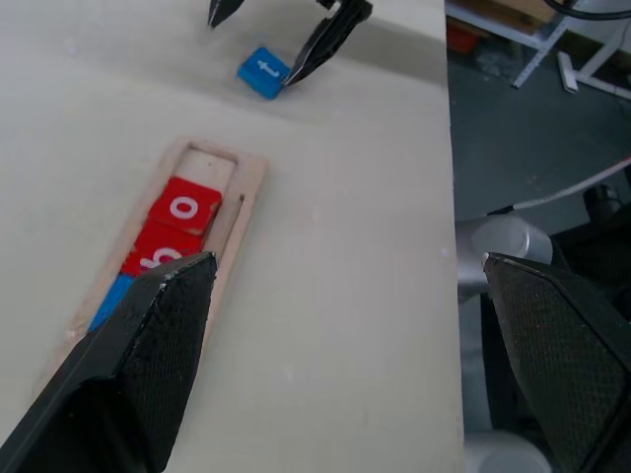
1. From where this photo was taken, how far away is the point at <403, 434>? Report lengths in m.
Approximately 0.186 m.
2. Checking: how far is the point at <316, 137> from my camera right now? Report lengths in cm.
Approximately 26.3 cm.
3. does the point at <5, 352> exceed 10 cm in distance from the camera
Yes.
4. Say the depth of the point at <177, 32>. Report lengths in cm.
Approximately 27.0 cm.
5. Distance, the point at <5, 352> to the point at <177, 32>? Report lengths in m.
Approximately 0.225 m.
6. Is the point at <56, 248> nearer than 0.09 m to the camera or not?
No.
